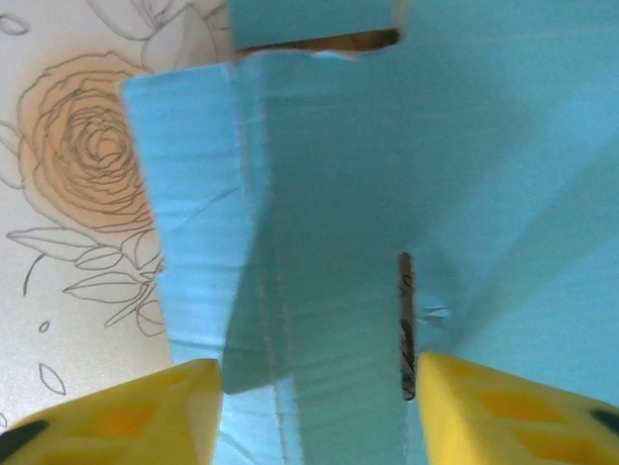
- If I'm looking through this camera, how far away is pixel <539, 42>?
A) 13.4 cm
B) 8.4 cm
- B) 8.4 cm
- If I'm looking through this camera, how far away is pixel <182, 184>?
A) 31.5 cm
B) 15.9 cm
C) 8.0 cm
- C) 8.0 cm
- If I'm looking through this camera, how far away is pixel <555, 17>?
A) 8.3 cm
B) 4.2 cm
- A) 8.3 cm
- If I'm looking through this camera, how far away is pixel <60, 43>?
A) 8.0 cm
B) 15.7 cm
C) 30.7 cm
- A) 8.0 cm
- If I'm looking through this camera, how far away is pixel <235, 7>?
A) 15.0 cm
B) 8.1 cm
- B) 8.1 cm
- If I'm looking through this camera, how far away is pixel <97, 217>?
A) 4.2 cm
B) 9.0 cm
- B) 9.0 cm
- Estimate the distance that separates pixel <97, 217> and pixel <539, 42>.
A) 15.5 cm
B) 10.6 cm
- B) 10.6 cm
